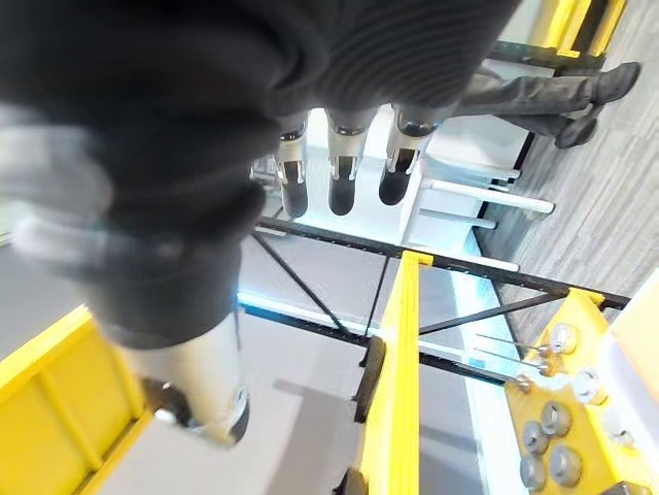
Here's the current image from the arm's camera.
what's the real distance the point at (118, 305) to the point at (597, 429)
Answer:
88.9 cm
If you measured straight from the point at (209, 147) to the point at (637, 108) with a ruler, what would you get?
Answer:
147.9 cm
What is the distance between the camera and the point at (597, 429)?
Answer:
62.6 cm
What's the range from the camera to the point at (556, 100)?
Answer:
121.4 cm
